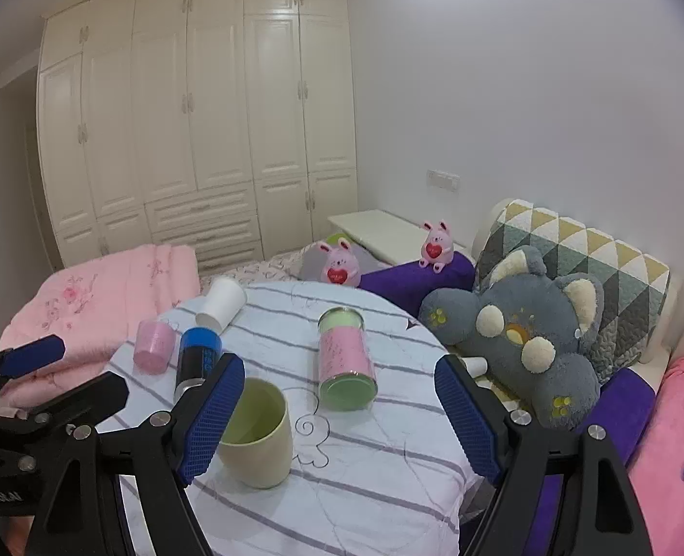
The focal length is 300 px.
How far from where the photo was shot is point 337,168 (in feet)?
7.022

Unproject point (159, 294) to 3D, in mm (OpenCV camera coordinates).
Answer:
(-702, 64, 999)

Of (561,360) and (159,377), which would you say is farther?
(561,360)

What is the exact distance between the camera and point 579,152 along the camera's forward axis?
2.280ft

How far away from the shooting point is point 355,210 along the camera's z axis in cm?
234.3

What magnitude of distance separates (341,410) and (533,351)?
56.2 centimetres

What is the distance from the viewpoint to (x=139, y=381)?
1.178 feet

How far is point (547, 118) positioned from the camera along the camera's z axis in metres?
0.763

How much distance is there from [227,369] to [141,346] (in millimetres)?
370

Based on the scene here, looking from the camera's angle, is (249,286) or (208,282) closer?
(249,286)

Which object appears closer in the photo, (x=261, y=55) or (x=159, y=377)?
(x=159, y=377)

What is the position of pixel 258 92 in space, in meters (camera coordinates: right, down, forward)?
(-0.555, -1.245, 1.671)

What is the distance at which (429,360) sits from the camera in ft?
1.310

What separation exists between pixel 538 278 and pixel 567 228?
24.2 cm

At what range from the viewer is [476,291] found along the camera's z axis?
3.205 ft

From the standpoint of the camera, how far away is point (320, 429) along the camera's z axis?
0.308 m

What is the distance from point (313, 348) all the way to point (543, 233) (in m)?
0.809
